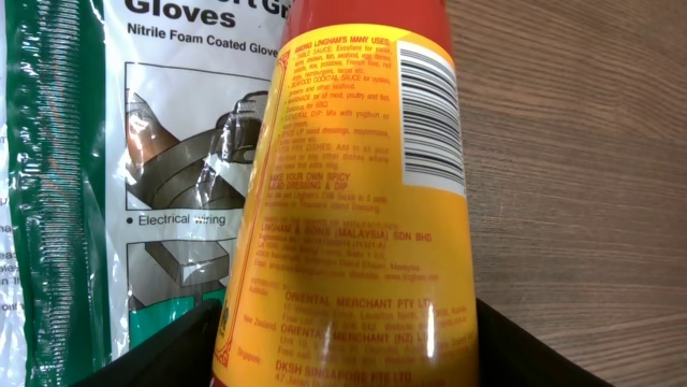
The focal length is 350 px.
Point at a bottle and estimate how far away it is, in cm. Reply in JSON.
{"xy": [349, 313], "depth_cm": 6.2}
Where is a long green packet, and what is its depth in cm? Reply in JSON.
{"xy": [140, 74], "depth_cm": 10.1}
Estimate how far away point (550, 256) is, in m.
0.191
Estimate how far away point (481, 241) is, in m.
0.170
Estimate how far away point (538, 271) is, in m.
0.188
